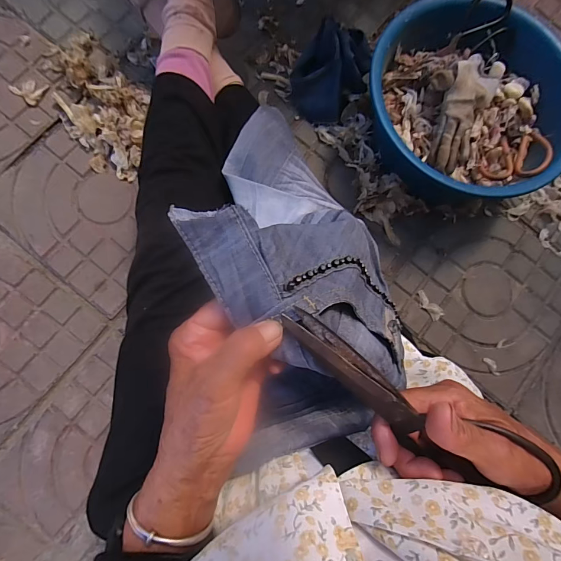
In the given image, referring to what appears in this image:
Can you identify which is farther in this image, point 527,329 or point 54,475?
point 527,329

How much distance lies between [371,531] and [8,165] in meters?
0.756

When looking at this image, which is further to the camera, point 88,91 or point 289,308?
point 88,91

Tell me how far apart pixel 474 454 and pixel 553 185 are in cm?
67.0

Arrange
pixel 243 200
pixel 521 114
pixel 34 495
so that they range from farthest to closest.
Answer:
1. pixel 521 114
2. pixel 34 495
3. pixel 243 200

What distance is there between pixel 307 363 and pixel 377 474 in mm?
93

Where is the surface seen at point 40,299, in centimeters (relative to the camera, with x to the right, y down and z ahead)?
(-39.5, 3.3, 58.4)

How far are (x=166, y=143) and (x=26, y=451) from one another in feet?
1.701

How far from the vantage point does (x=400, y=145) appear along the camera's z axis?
52.1 centimetres

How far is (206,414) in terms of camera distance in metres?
0.193

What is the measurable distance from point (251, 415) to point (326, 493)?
71mm

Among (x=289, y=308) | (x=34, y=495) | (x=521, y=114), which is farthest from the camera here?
(x=521, y=114)

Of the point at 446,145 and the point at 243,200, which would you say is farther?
the point at 446,145

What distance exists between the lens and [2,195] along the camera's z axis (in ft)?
2.012

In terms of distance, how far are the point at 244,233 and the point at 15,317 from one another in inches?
21.79

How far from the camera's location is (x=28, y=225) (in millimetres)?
605

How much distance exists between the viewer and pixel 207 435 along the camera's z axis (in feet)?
0.647

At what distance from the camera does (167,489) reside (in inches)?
8.00

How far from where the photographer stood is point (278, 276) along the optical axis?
21.3 centimetres

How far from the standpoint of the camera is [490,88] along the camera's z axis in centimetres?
58.3

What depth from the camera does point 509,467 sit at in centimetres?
19.4

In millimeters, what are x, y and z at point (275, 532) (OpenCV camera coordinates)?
(-2, 130, 171)

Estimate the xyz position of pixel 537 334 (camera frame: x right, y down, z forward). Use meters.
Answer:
(0.450, 0.095, 0.597)
